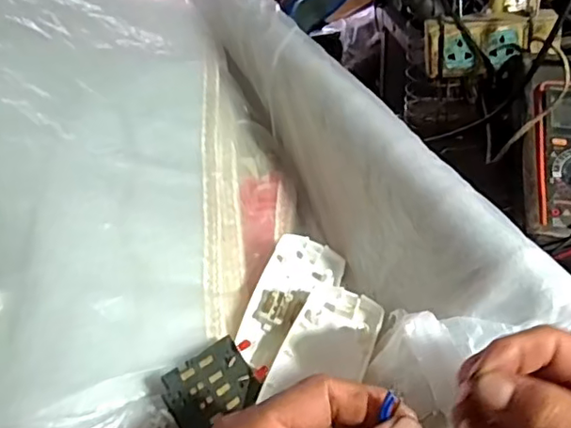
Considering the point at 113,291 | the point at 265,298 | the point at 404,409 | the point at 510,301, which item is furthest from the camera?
the point at 265,298

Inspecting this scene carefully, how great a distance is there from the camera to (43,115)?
1.452 feet

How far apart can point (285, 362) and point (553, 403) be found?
176 millimetres

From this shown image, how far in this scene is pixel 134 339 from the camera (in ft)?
1.134

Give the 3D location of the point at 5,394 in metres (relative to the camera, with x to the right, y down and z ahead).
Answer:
(-0.136, 0.089, 0.315)

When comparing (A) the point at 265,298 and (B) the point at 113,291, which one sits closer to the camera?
(B) the point at 113,291

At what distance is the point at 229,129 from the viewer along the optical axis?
1.669 feet

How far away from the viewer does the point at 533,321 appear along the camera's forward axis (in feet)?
1.022

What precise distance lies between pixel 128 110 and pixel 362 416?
1.041 feet

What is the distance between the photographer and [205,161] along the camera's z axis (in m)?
0.472

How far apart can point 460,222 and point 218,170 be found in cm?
20.6

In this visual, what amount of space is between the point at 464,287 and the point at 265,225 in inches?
7.14

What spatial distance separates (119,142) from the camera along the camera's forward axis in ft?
1.476

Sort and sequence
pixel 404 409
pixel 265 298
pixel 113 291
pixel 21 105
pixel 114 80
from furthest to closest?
1. pixel 114 80
2. pixel 21 105
3. pixel 265 298
4. pixel 113 291
5. pixel 404 409

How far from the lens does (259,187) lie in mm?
485

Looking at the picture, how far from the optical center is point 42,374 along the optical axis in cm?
32.3

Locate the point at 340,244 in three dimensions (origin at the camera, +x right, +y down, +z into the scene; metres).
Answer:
(0.043, 0.023, 0.439)

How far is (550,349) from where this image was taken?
0.827 feet

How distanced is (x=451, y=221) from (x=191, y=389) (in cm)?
17.9

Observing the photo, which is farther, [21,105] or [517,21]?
[517,21]

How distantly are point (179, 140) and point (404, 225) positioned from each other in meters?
0.198

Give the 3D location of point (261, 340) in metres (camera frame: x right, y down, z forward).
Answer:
(-0.013, 0.082, 0.386)

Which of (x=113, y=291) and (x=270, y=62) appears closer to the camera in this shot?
(x=113, y=291)
